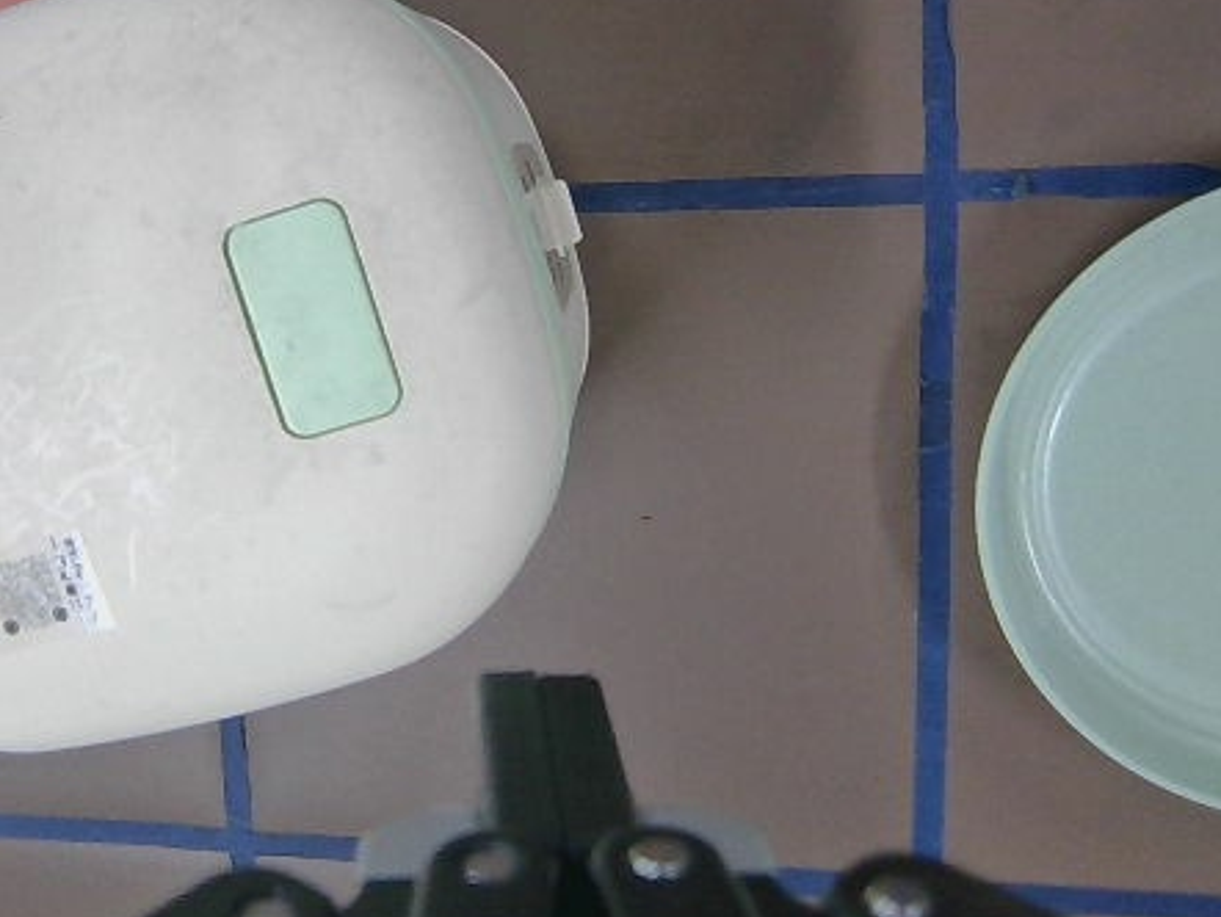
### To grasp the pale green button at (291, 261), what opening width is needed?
25 mm wide.

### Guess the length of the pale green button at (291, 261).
I'd say 44 mm.

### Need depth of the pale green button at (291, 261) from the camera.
I'd estimate 252 mm.

